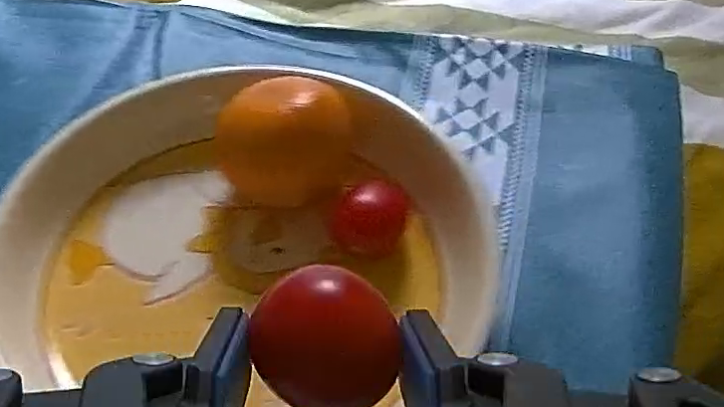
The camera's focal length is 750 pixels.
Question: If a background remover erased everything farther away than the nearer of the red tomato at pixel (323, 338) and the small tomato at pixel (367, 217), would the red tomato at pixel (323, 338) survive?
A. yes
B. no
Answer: A. yes

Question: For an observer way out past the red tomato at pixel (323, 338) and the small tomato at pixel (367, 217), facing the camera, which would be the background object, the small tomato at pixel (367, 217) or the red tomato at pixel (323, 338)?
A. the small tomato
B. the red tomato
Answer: B. the red tomato

